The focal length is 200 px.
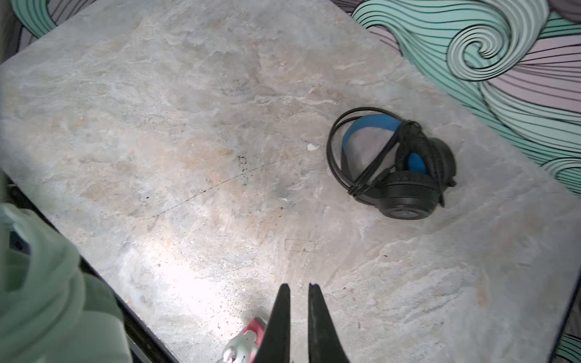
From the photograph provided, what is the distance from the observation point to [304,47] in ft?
1.53

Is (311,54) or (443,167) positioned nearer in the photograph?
(443,167)

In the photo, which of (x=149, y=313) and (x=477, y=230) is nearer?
(x=149, y=313)

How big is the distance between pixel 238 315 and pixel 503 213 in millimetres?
545

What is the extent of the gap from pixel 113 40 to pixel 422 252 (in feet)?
2.44

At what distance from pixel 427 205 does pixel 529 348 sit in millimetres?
335

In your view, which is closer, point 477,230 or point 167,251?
point 167,251

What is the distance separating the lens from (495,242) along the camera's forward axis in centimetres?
40.4

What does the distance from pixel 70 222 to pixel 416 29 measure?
2.469 ft

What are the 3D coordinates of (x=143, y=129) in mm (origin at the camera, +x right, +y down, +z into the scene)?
(-299, -89, 393)

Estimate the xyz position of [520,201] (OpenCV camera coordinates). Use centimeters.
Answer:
(46.6, 4.5, 42.9)

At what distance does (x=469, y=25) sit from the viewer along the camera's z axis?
386 mm

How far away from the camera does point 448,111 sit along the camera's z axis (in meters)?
0.46

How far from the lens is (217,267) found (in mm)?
352

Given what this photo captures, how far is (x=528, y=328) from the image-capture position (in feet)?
1.23

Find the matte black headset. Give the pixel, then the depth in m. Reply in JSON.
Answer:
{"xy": [405, 194], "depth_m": 0.313}

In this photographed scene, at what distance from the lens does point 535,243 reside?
0.41 meters

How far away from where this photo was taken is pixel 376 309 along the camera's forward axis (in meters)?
0.36
